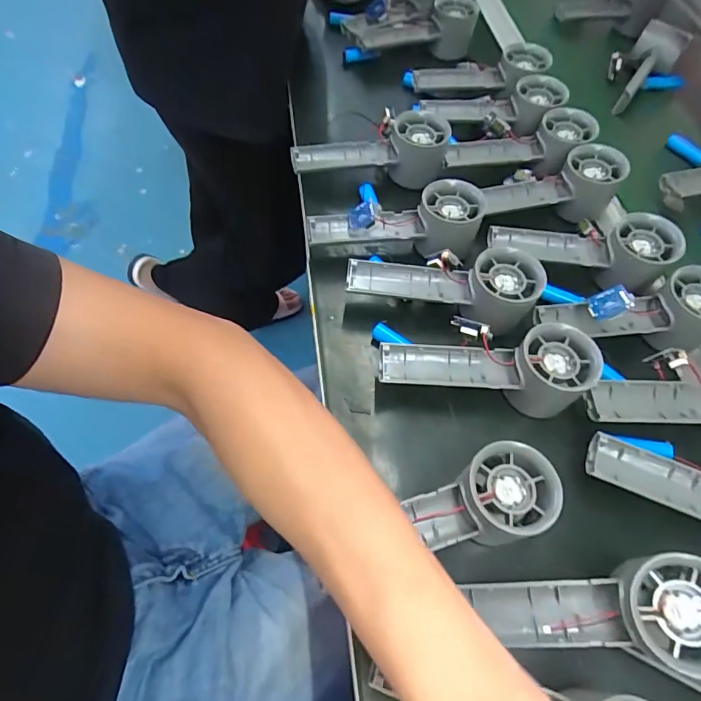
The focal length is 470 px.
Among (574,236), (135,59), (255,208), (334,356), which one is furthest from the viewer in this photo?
(255,208)

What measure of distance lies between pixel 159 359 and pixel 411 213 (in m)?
0.281

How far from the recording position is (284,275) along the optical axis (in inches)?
34.95

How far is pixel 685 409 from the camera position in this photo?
1.174 feet

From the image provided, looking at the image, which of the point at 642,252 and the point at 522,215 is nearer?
the point at 642,252

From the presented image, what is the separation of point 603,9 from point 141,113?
1.270 meters

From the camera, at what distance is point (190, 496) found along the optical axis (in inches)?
19.44

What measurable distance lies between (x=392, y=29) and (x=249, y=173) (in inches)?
10.04

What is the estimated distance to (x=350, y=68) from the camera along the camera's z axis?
589 millimetres

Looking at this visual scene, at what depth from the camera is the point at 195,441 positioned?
0.535 metres

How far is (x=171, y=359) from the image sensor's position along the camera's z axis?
247 mm

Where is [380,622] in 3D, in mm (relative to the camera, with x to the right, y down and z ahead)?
(13, 118, 202)

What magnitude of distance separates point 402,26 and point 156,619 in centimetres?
70.1

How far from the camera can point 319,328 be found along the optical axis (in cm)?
40.3

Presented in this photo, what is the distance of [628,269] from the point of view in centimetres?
40.5

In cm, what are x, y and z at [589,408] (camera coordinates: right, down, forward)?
(18.1, 4.4, 35.5)

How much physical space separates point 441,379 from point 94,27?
1595mm

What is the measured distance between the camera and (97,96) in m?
1.481

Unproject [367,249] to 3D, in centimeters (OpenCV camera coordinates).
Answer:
(1.6, -9.7, 44.9)

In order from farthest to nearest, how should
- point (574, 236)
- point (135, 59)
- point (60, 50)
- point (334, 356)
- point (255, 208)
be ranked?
point (60, 50)
point (255, 208)
point (135, 59)
point (574, 236)
point (334, 356)

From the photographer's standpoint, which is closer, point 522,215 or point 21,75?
point 522,215

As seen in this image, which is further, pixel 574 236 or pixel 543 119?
pixel 543 119

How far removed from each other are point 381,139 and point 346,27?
0.215m
